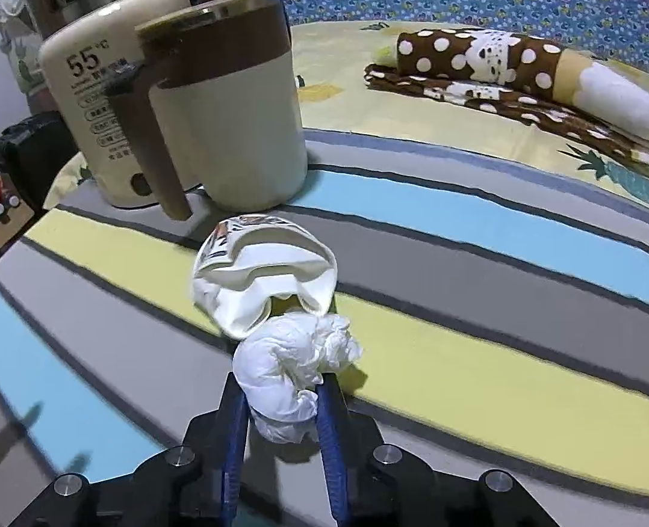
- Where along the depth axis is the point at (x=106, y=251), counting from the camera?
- Roughly 23.6 cm from the viewpoint.
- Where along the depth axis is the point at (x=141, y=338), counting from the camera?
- Roughly 17.5 cm from the viewpoint.
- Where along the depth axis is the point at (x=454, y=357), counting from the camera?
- Roughly 14.9 cm from the viewpoint.
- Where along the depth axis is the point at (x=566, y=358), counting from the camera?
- Roughly 13.8 cm from the viewpoint.
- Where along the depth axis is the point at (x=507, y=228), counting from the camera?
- Roughly 20.1 cm from the viewpoint.
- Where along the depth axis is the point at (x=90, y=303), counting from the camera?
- Roughly 19.9 cm from the viewpoint.
